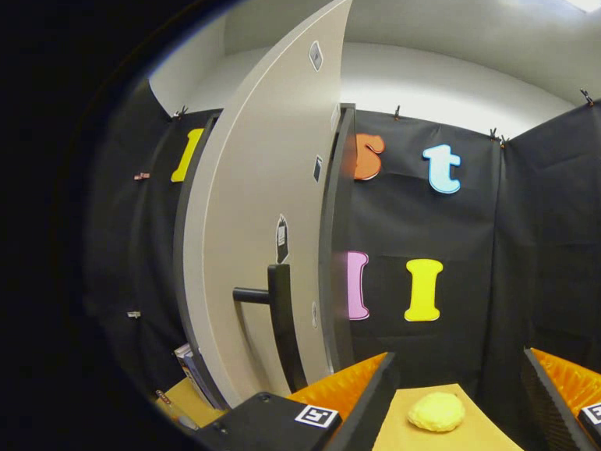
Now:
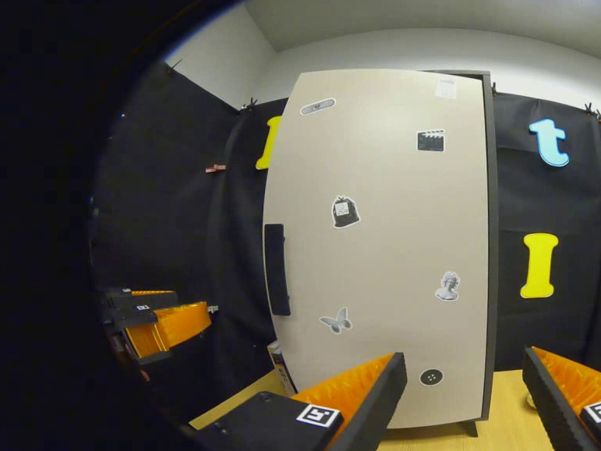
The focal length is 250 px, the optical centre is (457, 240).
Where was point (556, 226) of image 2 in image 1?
[442, 252]
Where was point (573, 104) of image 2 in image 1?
[477, 129]
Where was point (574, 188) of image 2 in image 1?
[464, 215]
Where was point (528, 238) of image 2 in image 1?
[410, 264]
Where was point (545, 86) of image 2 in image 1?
[453, 109]
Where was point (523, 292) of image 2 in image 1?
[407, 316]
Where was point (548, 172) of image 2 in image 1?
[436, 199]
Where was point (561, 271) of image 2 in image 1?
[447, 296]
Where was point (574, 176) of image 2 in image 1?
[464, 203]
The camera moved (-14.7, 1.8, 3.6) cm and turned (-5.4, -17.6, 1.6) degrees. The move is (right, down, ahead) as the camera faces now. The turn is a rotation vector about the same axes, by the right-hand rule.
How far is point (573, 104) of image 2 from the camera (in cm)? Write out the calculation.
In image 1: (477, 129)
Lens distortion: too large to triangulate
Estimated depth ≈ 95.0 cm
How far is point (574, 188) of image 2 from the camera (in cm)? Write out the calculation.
In image 1: (464, 215)
Lens distortion: too large to triangulate
Estimated depth ≈ 90.6 cm
